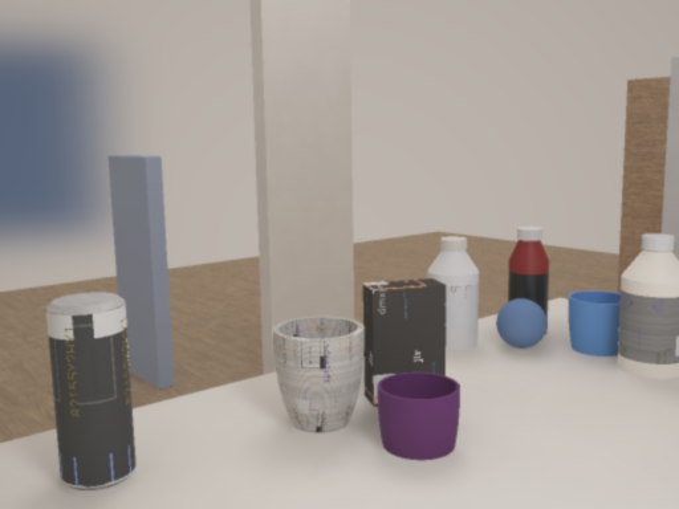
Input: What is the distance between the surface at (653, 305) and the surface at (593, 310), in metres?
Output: 0.081 m
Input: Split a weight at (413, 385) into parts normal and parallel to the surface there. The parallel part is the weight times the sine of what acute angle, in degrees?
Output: 89°
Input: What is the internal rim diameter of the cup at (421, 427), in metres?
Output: 0.060 m
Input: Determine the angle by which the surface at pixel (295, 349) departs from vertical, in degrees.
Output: 1°
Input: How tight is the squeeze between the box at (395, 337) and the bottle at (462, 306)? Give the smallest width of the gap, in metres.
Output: 0.130 m
